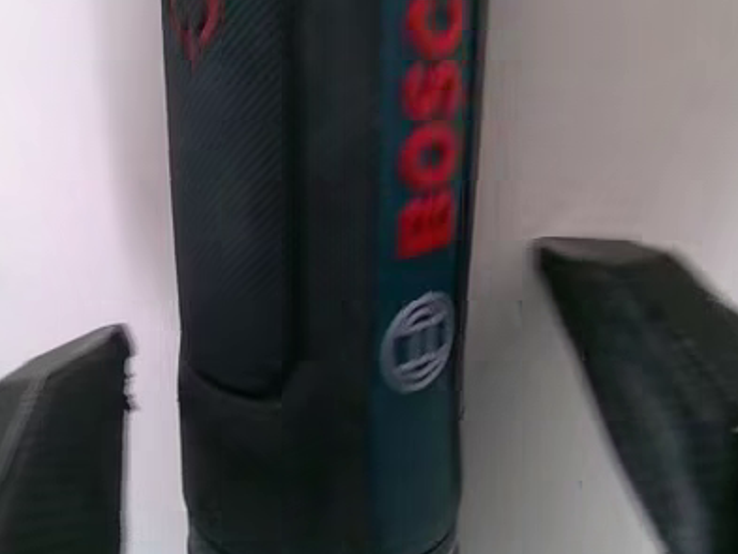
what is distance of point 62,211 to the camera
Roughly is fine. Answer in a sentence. The range from the camera to point 62,211 is 12 cm.
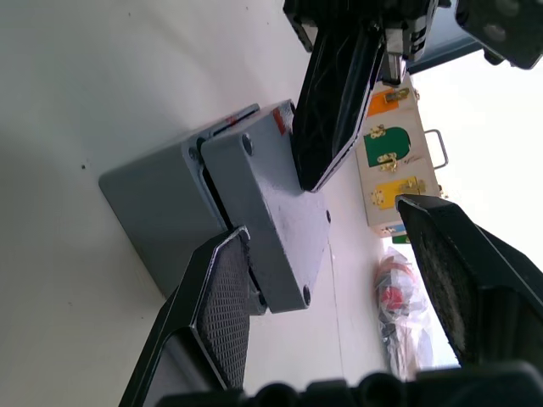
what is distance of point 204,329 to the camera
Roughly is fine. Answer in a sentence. The range from the camera to point 204,329 is 6 cm.
